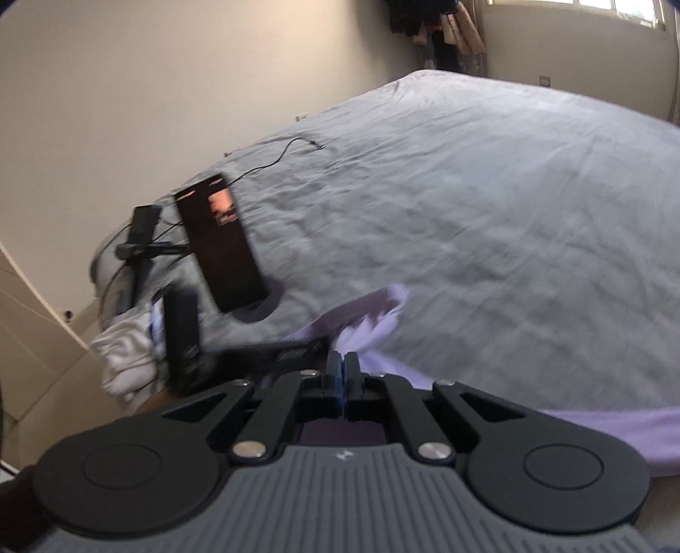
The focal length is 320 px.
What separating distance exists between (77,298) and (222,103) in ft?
4.367

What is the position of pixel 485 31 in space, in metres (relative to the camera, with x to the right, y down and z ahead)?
(1.111, -1.948, 1.669)

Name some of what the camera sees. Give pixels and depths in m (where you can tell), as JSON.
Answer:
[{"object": "phone stand", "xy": [265, 306]}, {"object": "pale garment", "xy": [127, 357], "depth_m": 0.377}]

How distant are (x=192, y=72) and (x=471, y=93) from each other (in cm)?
134.2

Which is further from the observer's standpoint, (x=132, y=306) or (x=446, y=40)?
(x=446, y=40)

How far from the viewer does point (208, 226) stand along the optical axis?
36.2cm

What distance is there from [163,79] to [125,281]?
126.8 centimetres

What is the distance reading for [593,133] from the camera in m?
0.603

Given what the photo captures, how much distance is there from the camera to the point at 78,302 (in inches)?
50.80

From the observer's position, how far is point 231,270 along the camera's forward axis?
38.0 centimetres

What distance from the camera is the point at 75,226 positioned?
3.780 feet

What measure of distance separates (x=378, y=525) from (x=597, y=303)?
1.287 feet

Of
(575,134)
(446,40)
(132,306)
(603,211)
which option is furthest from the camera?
(446,40)

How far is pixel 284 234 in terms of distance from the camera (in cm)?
55.3

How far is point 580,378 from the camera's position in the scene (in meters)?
0.241

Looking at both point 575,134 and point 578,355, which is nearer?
point 578,355

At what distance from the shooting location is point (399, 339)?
13.34 inches

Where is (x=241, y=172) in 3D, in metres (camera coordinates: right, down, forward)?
(-0.301, -0.332, 0.870)
